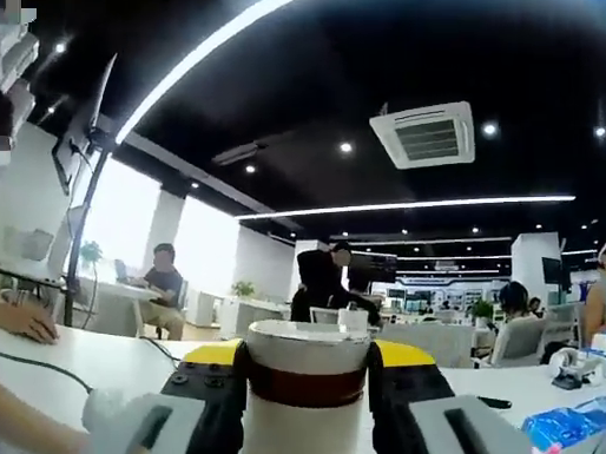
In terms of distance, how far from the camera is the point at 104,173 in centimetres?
303.4

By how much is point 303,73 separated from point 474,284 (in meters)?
6.06

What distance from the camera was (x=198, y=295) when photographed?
3.88 metres

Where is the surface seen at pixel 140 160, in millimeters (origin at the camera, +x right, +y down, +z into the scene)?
(-2840, -1172, 3601)

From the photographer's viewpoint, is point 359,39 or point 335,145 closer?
point 359,39

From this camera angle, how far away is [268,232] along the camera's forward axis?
242.25 inches

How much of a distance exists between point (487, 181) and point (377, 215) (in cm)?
237.4

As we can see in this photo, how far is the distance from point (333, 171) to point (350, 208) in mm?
1062

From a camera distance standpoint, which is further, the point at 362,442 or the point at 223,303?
the point at 223,303

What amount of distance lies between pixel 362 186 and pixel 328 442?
4.12 m

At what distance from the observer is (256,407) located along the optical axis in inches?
3.44

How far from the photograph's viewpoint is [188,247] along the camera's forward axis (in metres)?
4.52

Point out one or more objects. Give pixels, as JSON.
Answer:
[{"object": "dark red-brown band", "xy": [307, 387]}, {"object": "tape roll", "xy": [566, 363]}]

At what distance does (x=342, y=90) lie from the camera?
7.286 ft

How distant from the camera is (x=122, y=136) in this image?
8.274ft

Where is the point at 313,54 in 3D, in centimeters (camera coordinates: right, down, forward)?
(8.8, -155.0, 185.7)

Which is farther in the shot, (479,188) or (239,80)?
(479,188)

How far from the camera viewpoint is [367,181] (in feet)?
12.49
